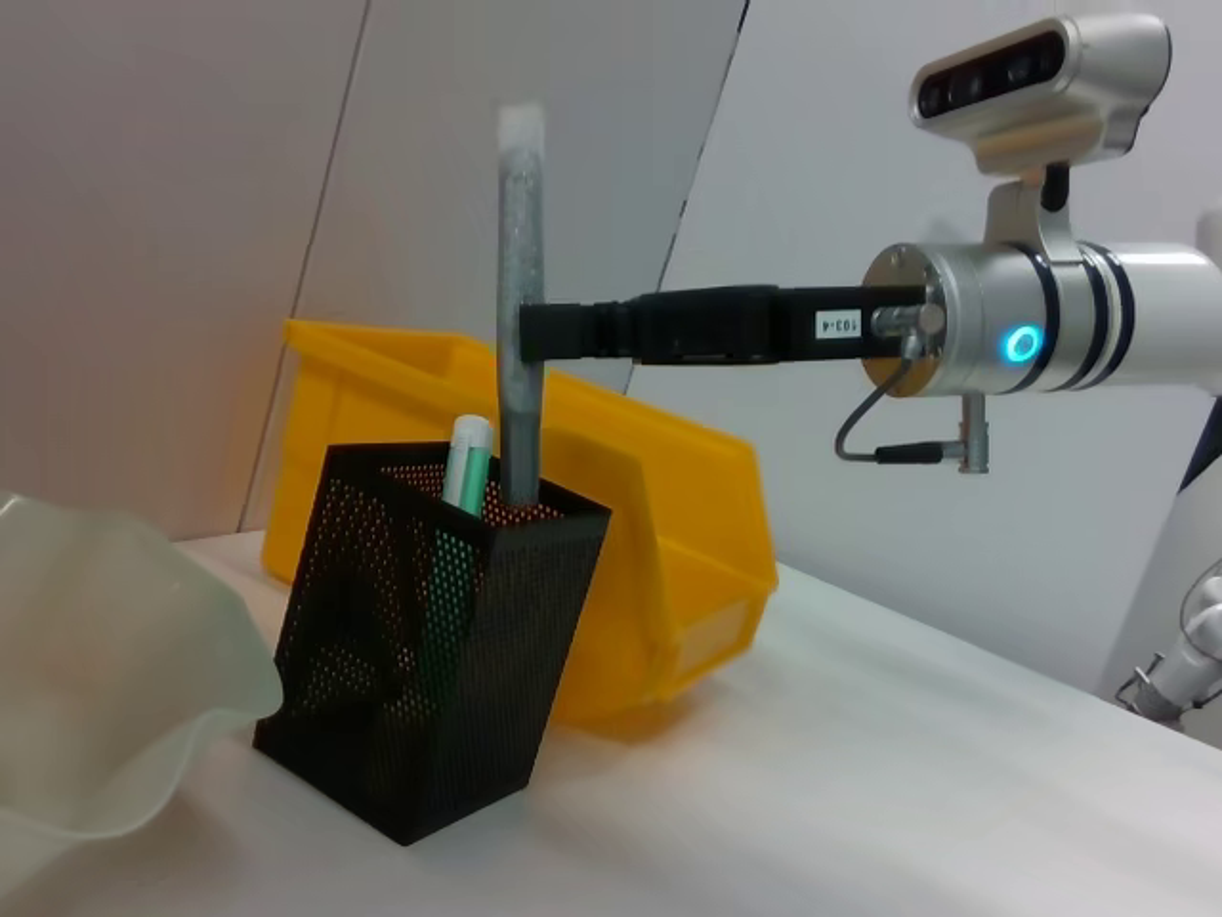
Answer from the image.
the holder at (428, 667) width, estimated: 9.7 centimeters
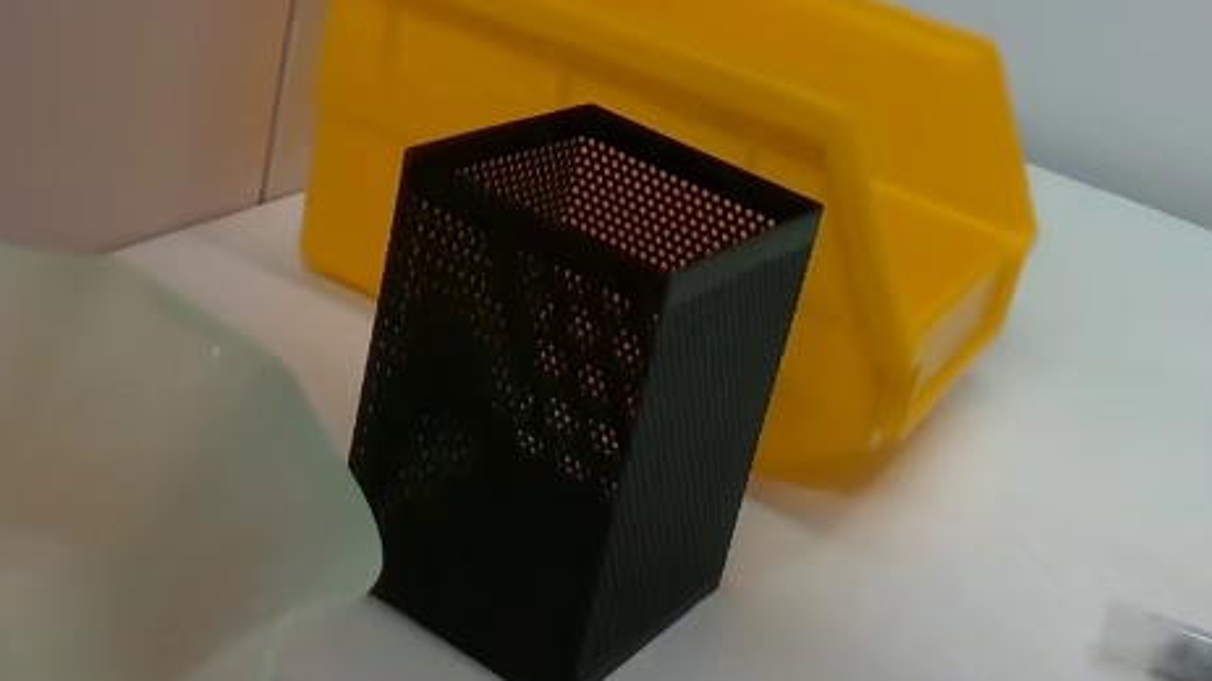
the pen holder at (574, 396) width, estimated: 9.9 centimeters
